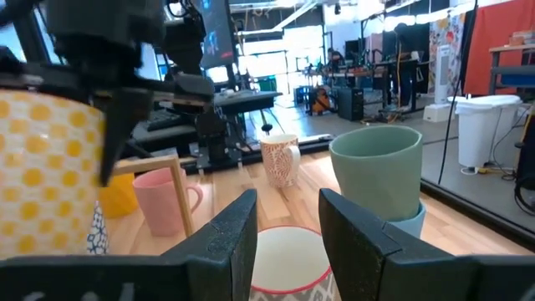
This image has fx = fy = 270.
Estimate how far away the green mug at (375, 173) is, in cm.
25.4
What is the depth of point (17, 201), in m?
0.164
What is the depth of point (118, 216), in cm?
55.3
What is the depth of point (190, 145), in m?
1.051
